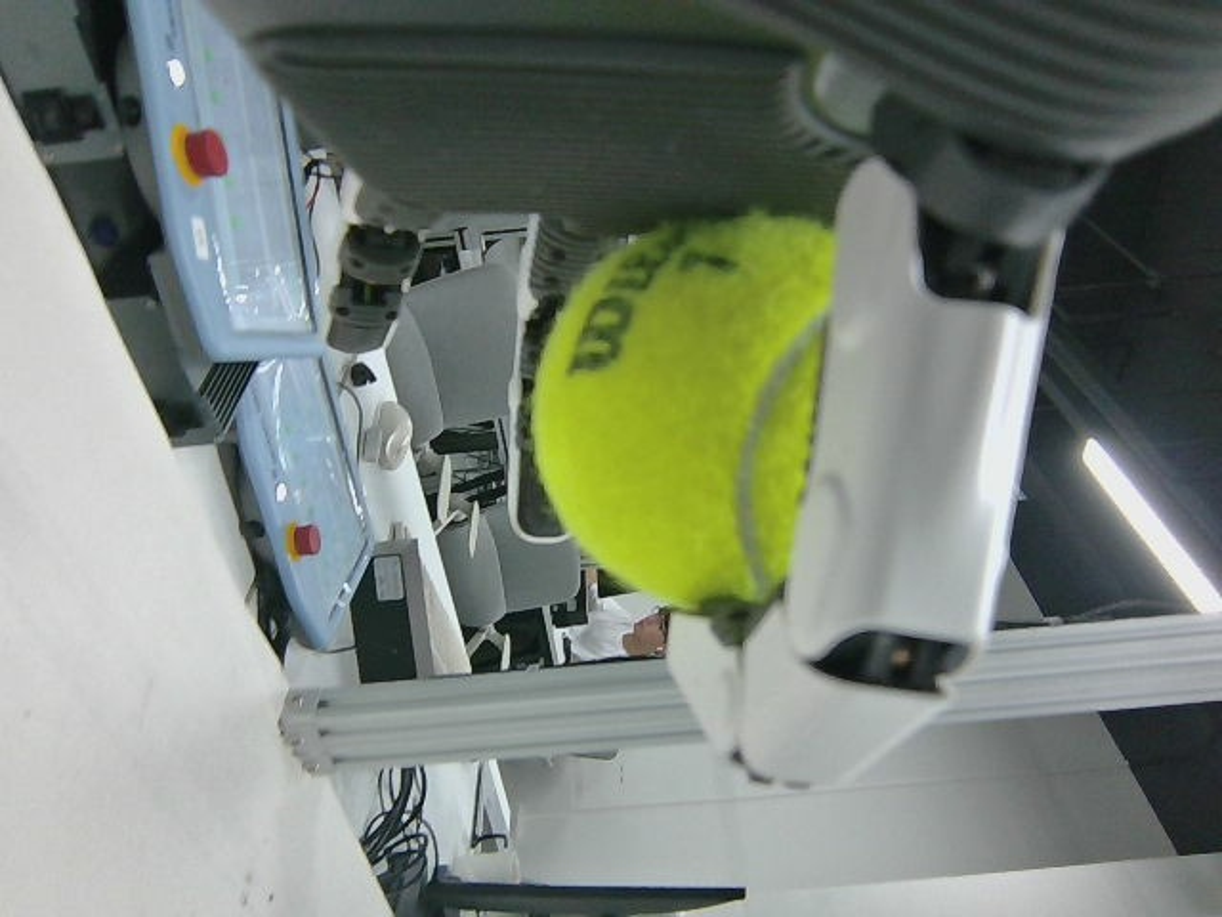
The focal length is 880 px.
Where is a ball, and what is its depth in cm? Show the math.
Position in the image: (676, 381)
Endpoints: (650, 591), (697, 224)
Apparent size = √((697 − 650)² + (591 − 224)²) = 370 px
Real size ≈ 4.8 cm
Distance from the camera = focal length × real size / apparent size = 880 × 4.8 / 370 = 11.4 cm
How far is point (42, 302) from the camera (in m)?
0.416
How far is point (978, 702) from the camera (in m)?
0.605
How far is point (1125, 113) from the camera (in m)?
0.061
